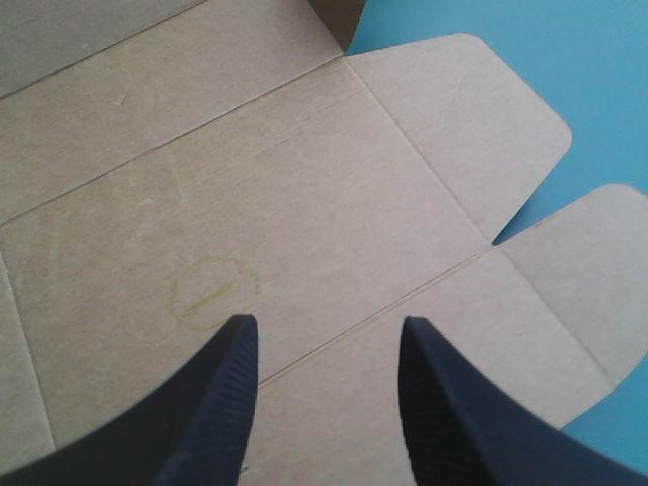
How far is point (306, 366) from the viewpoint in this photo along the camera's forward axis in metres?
0.300

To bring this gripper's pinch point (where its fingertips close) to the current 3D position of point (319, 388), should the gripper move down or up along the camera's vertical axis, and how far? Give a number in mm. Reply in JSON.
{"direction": "down", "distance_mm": 67}

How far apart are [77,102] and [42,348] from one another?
0.199 metres

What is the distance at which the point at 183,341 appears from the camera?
0.305 metres

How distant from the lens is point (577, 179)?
1.231ft

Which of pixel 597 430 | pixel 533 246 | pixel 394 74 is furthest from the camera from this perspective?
pixel 394 74

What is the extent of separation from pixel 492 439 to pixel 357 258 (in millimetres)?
266

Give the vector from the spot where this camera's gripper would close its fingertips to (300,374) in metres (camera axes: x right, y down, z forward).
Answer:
(-0.015, 0.060, 0.175)

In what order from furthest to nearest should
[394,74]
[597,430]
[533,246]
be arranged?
[394,74] → [533,246] → [597,430]

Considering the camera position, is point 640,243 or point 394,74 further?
point 394,74

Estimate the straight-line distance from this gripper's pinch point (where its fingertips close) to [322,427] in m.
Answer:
0.181

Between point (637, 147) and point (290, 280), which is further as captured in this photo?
point (637, 147)

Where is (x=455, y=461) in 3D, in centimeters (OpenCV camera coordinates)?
(2.0, 3.7, 7.8)

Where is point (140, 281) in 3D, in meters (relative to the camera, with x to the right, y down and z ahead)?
(-0.118, 0.041, 0.324)

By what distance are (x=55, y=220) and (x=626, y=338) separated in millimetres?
379

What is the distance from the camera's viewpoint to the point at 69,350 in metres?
0.300

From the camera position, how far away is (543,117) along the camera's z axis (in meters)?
0.406

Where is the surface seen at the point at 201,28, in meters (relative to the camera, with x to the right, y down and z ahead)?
(-0.108, -0.170, 0.450)

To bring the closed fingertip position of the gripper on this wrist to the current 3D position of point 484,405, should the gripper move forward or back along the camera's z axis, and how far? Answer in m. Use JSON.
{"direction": "back", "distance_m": 0.041}

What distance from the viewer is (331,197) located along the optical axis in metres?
0.362

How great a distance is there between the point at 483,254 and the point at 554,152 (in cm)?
11.2

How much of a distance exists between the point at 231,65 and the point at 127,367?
258 mm

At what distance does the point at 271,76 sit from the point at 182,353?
23.9cm

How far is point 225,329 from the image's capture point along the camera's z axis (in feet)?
0.354

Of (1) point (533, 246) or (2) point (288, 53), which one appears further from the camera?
(2) point (288, 53)

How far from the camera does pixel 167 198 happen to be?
0.357 m

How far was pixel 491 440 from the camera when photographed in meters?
0.071
